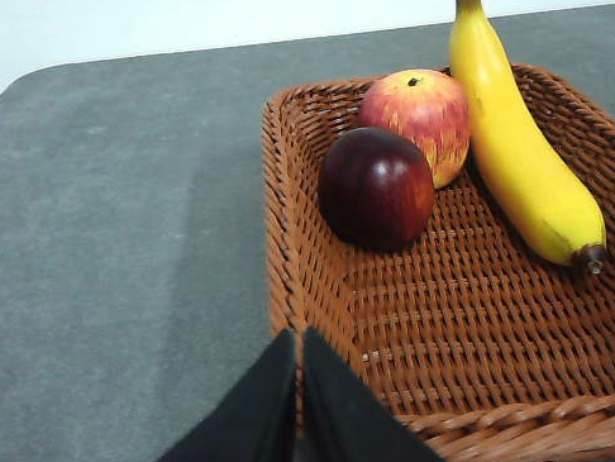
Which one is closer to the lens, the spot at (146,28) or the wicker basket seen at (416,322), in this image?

The wicker basket seen at (416,322).

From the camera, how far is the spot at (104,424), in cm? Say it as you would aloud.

Twenty-six centimetres.

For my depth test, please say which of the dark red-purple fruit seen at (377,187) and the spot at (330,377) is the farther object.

The dark red-purple fruit seen at (377,187).

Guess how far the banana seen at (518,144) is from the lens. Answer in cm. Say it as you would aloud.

Thirty-three centimetres.

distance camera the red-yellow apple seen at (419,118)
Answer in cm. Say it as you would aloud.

Thirty-three centimetres.

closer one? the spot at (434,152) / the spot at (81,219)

The spot at (434,152).

